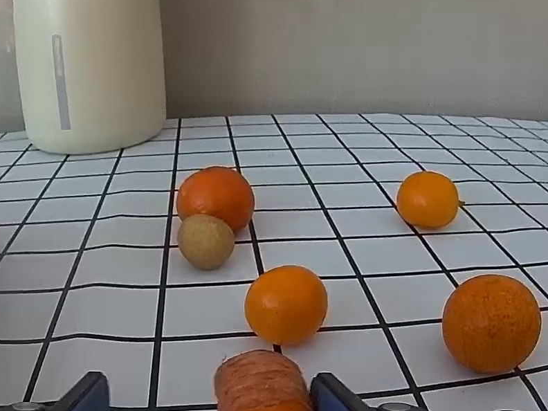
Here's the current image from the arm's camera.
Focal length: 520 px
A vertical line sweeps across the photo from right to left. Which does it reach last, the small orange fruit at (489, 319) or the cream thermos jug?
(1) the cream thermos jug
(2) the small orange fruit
(1)
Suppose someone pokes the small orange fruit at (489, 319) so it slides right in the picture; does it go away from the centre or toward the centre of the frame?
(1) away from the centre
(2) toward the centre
(1)
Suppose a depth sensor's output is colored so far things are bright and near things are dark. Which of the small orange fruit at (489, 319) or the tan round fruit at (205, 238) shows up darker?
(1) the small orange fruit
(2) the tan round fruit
(1)
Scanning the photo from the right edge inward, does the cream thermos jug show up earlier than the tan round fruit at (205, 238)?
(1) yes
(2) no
(2)
